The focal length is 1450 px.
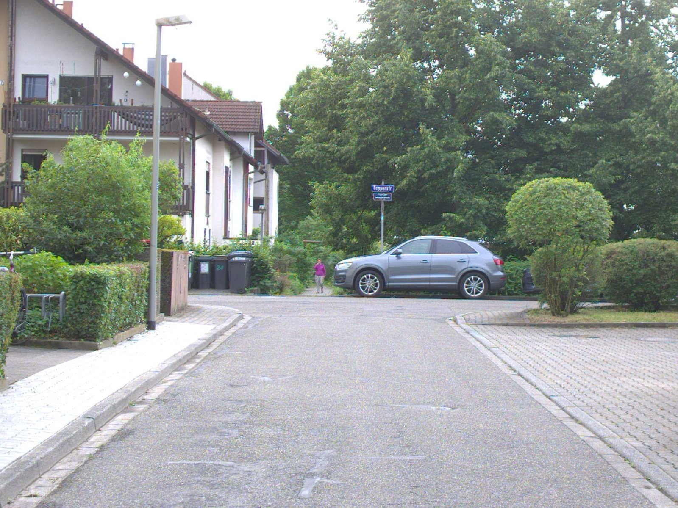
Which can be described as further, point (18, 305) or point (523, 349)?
point (523, 349)

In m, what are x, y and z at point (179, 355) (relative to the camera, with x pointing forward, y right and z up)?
(17.34, -1.90, -1.21)

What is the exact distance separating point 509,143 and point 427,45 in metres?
4.19

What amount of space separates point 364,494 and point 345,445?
180 cm

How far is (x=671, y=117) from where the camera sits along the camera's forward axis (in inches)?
1526

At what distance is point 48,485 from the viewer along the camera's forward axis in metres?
8.99

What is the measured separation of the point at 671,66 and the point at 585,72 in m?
2.75

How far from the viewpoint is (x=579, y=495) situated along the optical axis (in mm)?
8751

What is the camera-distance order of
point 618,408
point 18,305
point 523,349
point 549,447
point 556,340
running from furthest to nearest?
1. point 556,340
2. point 523,349
3. point 618,408
4. point 18,305
5. point 549,447

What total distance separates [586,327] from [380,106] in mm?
15113

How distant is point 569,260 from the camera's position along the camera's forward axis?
2584 centimetres

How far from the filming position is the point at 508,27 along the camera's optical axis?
4081 centimetres

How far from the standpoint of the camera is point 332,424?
11325 millimetres

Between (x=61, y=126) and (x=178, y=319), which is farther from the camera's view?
(x=61, y=126)

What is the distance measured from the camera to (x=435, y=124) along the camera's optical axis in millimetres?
38118

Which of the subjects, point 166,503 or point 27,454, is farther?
point 27,454

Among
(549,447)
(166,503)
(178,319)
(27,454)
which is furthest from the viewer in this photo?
(178,319)

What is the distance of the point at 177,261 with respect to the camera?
24.4 metres

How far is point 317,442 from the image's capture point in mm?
10447

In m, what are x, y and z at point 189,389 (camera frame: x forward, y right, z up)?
(14.23, -1.47, -1.32)

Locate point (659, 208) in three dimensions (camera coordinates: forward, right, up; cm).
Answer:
(4012, 888, 126)

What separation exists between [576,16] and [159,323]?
77.1 feet

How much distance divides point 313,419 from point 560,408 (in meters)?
2.69
